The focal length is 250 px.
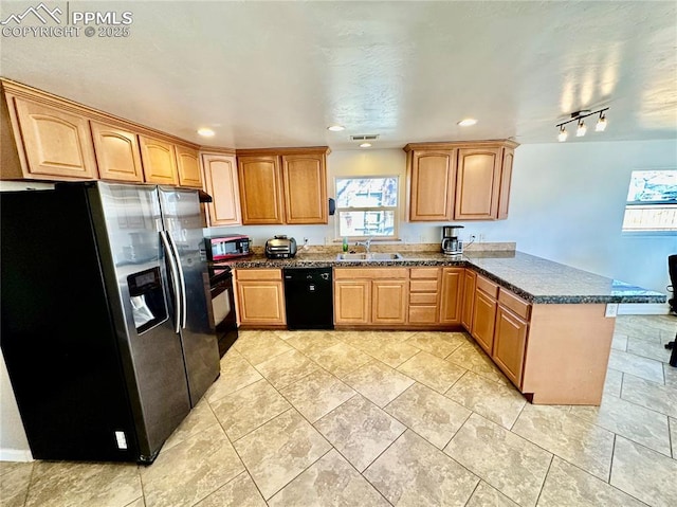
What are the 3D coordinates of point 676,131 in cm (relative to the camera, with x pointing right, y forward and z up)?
(374, 276, 134)

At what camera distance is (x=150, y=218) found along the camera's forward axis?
1563 mm

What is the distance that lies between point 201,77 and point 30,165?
112cm

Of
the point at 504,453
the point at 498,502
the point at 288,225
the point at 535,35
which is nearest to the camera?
the point at 535,35

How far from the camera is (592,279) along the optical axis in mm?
2076

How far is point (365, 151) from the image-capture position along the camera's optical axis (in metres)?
3.35

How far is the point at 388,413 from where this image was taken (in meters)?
1.90

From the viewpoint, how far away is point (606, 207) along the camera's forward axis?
3.27 meters

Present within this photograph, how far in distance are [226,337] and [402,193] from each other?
9.24 ft

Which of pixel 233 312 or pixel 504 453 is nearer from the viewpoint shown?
pixel 504 453

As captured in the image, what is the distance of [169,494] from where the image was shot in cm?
138

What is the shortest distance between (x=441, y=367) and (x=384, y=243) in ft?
5.48

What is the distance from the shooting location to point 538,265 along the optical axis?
261 centimetres

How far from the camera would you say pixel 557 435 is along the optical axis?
1.69 metres

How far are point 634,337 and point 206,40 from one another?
4762mm

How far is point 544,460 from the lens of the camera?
59.7 inches

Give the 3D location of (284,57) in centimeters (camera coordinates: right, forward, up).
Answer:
(-27, 122, 96)

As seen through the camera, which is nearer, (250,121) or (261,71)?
(261,71)

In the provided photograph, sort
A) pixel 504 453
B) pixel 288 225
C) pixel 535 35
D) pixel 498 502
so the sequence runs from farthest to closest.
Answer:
pixel 288 225 > pixel 504 453 > pixel 498 502 > pixel 535 35

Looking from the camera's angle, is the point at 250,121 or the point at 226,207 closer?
the point at 250,121

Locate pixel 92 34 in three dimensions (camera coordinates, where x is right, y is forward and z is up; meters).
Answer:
(-1.01, 1.02, 0.90)

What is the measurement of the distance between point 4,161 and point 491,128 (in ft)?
12.0

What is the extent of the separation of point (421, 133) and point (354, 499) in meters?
2.99
